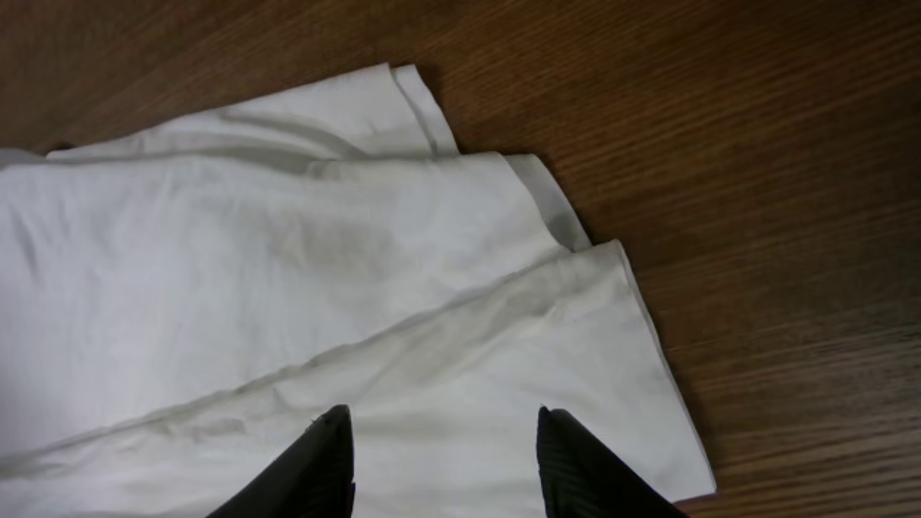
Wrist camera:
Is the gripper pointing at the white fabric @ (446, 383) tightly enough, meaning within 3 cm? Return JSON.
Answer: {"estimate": false}
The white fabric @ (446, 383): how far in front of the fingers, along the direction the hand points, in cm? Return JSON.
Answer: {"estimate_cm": 10.5}
